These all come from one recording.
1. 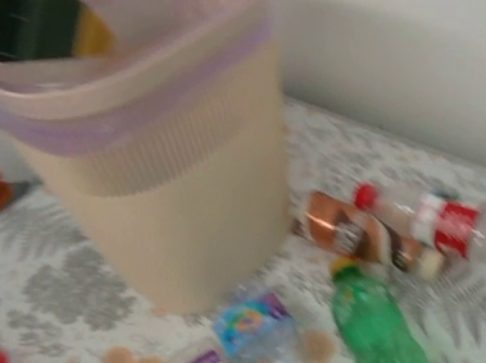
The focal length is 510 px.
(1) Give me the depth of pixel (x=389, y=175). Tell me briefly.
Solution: Close to 25.6 inches.
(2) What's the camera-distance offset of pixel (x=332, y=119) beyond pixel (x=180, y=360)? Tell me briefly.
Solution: 11.2 inches, approximately.
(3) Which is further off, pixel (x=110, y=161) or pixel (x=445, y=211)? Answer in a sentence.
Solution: Pixel (x=445, y=211) is further.
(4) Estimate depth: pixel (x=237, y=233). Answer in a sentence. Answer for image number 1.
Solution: The camera is 19.8 inches from pixel (x=237, y=233).
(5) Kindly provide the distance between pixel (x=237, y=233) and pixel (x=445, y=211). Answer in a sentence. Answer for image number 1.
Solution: They're about 8.4 inches apart.
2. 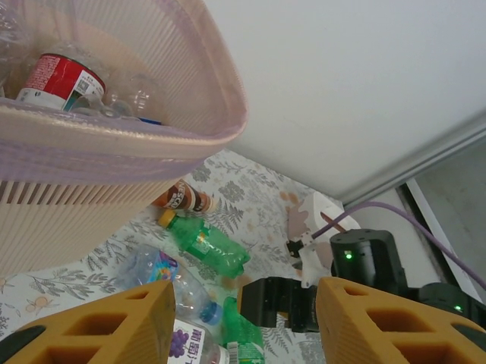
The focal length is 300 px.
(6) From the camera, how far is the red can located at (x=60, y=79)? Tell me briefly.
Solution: Estimated at 10.5 inches.
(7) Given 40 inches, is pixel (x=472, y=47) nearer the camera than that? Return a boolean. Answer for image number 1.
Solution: True
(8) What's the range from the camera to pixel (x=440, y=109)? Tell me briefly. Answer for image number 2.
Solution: 30.7 inches, roughly.
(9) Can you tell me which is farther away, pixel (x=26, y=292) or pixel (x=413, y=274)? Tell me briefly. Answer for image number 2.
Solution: Probably pixel (x=413, y=274).
